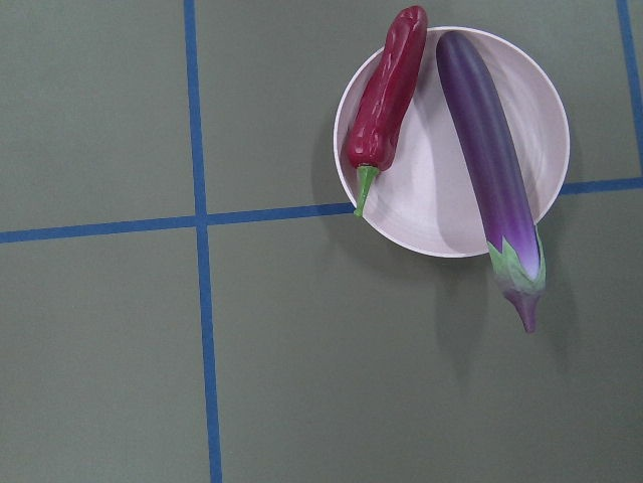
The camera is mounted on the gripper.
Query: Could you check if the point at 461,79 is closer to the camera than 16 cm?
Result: Nope.
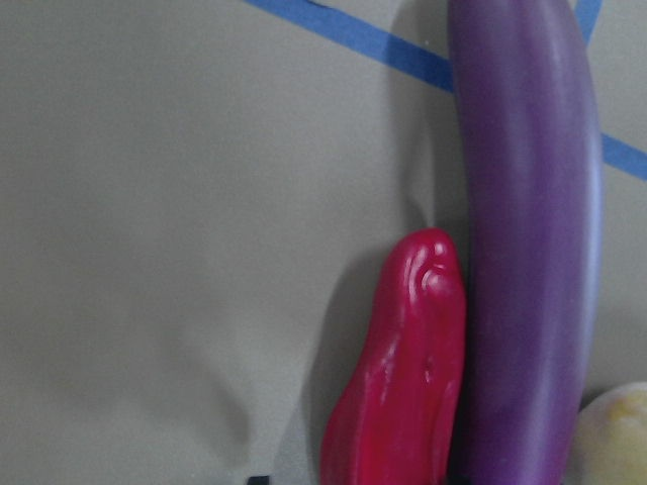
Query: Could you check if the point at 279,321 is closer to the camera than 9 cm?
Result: Nope.
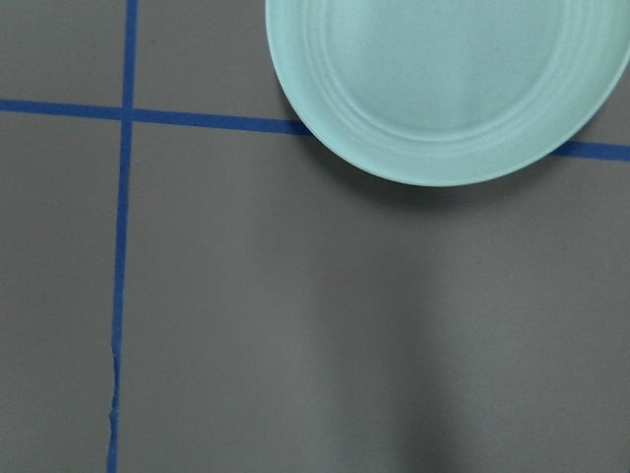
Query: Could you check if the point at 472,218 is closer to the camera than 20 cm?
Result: Nope.
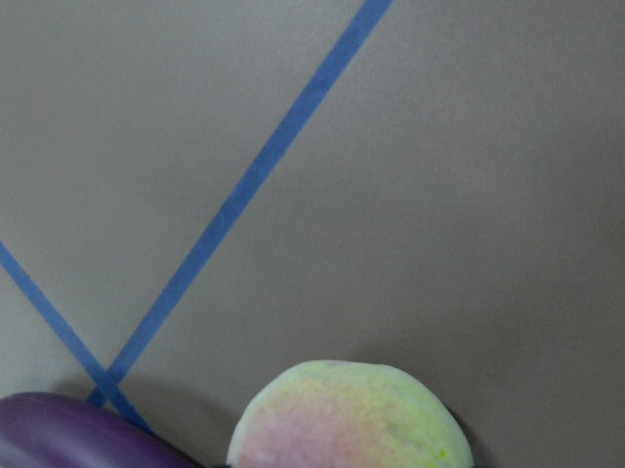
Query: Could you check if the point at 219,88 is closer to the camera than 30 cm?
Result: Yep.
